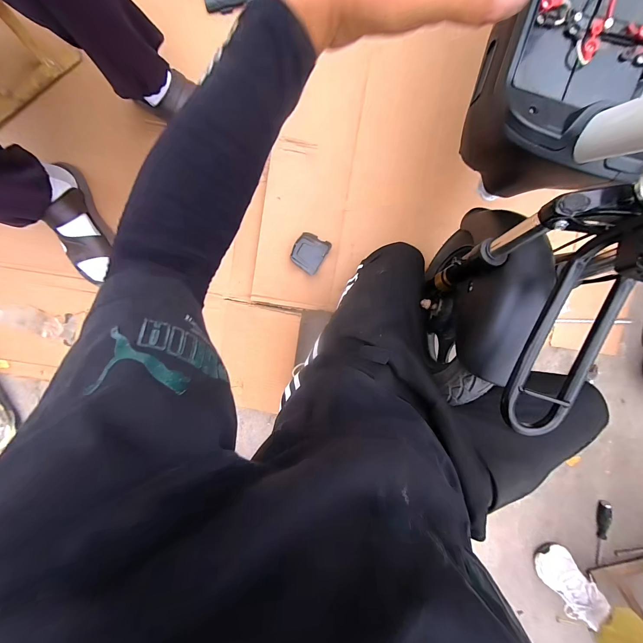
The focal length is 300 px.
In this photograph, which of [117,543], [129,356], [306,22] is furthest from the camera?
[306,22]

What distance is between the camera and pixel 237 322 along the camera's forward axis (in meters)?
0.777

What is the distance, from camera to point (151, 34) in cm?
51.0

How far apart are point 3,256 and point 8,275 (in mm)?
50

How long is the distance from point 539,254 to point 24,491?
572 millimetres

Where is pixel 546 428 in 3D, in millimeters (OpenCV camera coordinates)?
(261, 124, 346)

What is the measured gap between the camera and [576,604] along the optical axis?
0.819 m

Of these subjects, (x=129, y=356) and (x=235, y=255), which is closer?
(x=129, y=356)

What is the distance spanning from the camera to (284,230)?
72.4 centimetres

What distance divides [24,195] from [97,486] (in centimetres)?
78.9

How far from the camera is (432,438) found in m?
0.487

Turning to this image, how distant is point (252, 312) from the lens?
77.2 cm

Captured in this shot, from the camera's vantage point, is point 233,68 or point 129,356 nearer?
point 129,356

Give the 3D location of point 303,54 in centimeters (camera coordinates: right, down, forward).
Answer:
(-1.3, -18.6, 20.8)

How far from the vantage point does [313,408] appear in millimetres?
427

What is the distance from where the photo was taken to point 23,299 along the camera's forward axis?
79.5cm

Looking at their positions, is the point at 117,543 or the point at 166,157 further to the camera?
the point at 166,157

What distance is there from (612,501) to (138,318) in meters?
1.289

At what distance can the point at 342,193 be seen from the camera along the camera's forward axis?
0.734 m

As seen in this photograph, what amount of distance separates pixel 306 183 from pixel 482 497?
2.389 feet

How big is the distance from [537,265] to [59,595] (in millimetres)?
552

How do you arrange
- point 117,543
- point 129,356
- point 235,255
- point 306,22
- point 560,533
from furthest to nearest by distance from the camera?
point 560,533 → point 235,255 → point 306,22 → point 129,356 → point 117,543

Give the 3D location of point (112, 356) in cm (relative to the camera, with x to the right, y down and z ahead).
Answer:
(-11.9, 2.0, 17.0)
